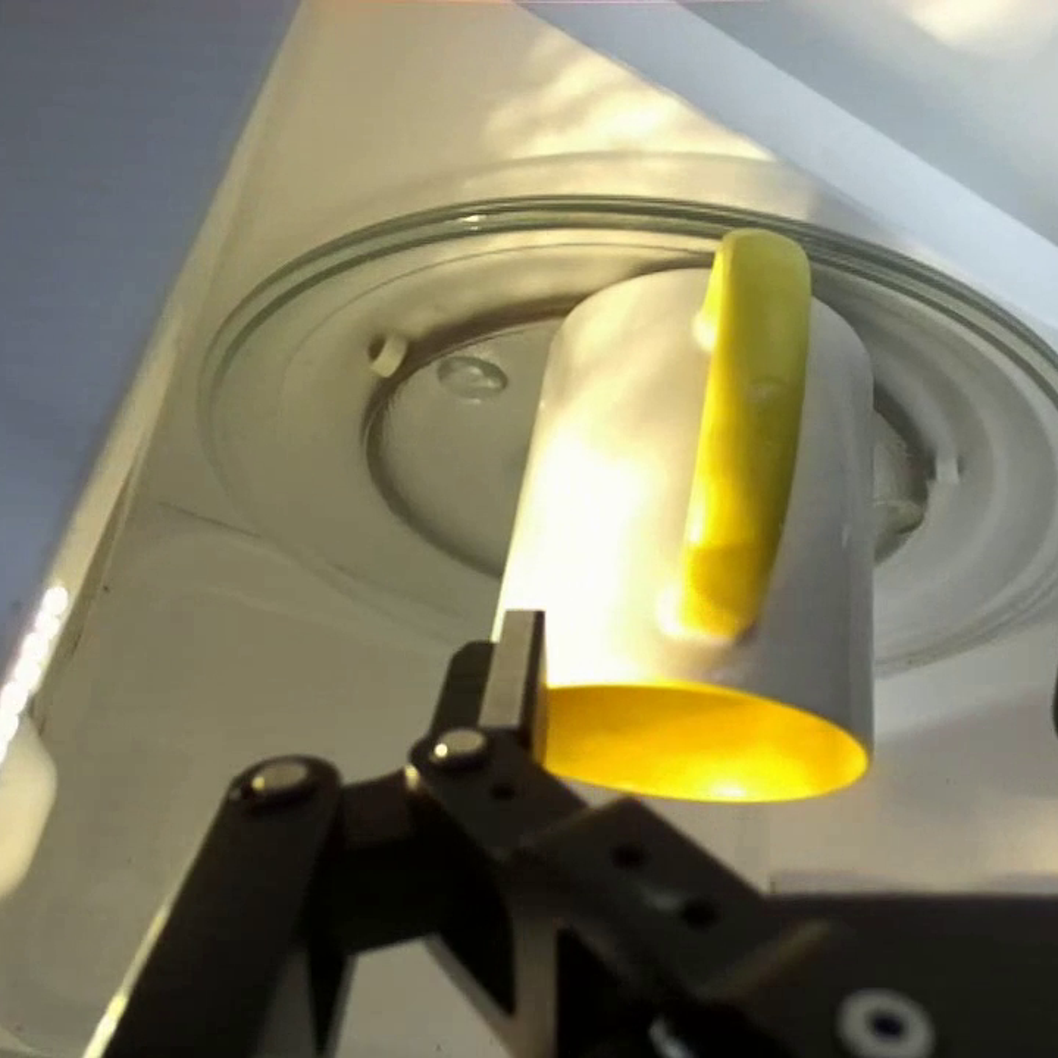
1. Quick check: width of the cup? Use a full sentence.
The cup has a width of 0.076 m.
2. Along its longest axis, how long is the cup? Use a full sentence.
Along its longest axis, the cup measures 0.125 m.
